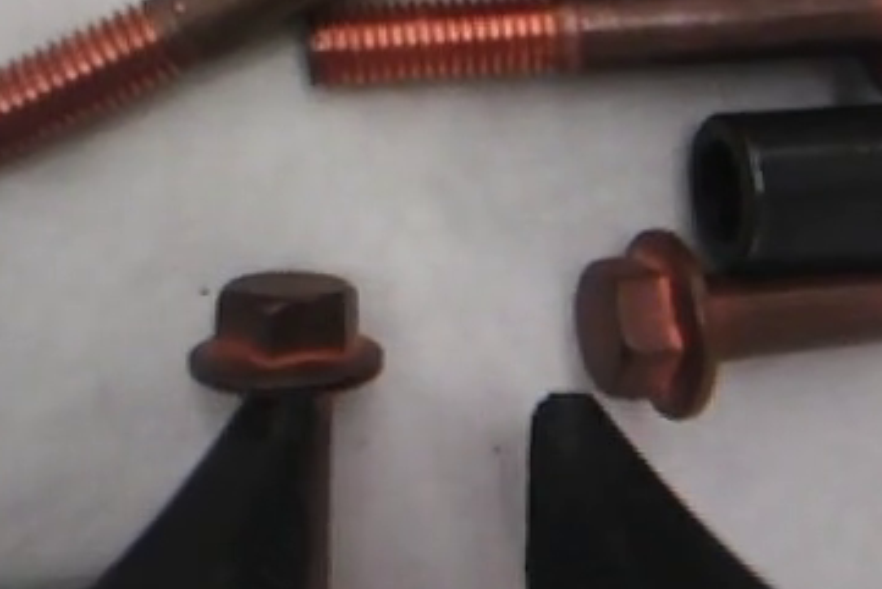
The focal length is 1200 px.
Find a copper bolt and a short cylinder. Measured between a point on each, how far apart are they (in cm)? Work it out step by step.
Copper bolt: at (663, 323), depth ≈ 12.6 cm
Short cylinder: at (851, 184), depth ≈ 12.8 cm
Difference in the image plane ≈ 2.5 cm
Depth difference = 12.8 − 12.6 = 0.2 cm
Distance = √(difference in the image plane² + depth difference²) = √(2.5² + 0.2²) = 2.5 cm
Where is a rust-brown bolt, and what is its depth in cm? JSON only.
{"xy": [287, 328], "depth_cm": 11.9}
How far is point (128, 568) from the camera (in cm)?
8.6
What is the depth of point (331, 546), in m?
0.134
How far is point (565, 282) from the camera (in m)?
0.137
